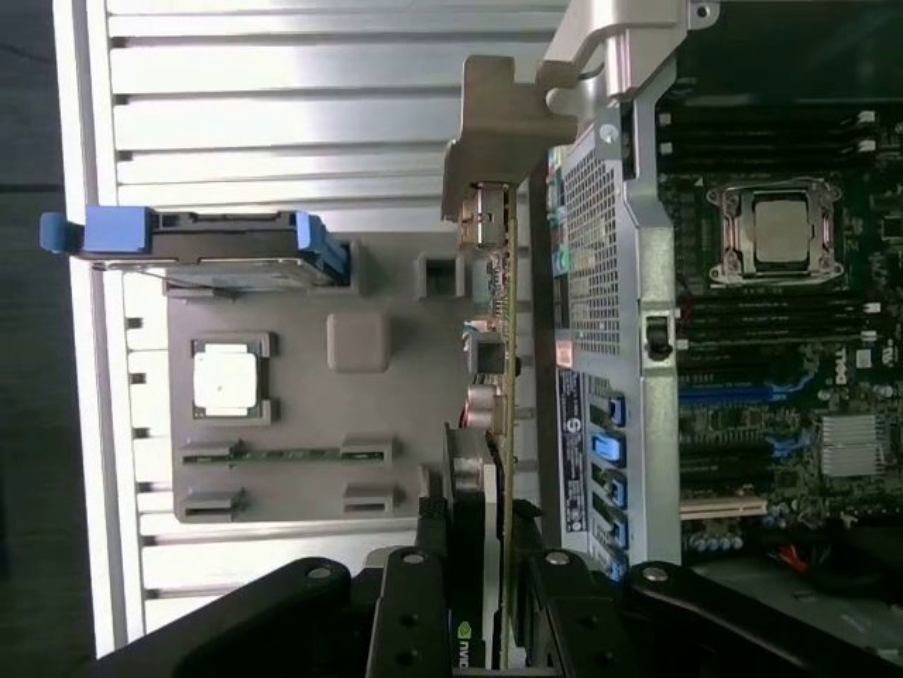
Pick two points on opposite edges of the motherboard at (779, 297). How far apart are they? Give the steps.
True span ~ 30.4 cm
Opposite edges: (779, 108), (779, 527)
Span in pixels = 527 - 108 = 419 px
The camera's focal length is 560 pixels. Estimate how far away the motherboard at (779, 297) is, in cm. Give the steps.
Distance from the camera = focal length * true span / span in pixels = 560 * 30.4 / 419 = 40.6 cm
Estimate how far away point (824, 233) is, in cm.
40.0
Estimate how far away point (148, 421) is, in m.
0.406
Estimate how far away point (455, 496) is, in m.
0.134
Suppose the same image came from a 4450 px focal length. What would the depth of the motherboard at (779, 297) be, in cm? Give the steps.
Distance from the camera = focal length * true span / span in pixels = 4450 * 30.4 / 419 = 322.9 cm
